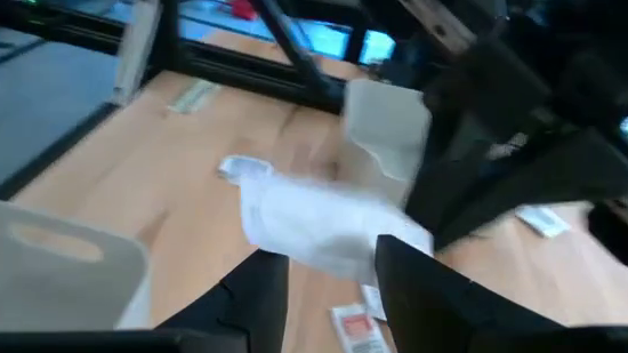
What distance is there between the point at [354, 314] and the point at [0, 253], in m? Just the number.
0.249
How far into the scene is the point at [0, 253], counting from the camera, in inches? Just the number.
9.0
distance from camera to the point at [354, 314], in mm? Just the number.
288
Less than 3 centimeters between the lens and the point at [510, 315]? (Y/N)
N.
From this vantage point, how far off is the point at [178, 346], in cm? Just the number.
3.4
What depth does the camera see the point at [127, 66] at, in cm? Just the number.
43.8
